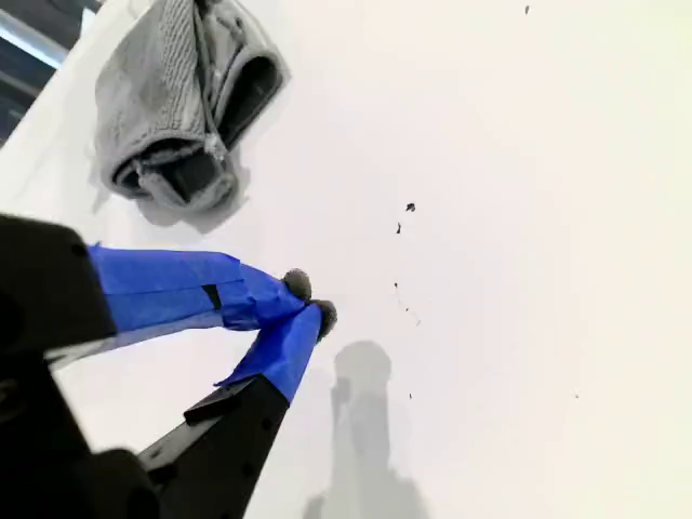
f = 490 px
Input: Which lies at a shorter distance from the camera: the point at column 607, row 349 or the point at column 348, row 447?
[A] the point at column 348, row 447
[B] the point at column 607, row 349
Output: [B] the point at column 607, row 349
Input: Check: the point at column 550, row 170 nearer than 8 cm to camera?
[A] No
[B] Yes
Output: [A] No
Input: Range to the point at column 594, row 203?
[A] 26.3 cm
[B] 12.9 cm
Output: [B] 12.9 cm
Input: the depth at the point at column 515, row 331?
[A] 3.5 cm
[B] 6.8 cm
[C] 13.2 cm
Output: [C] 13.2 cm
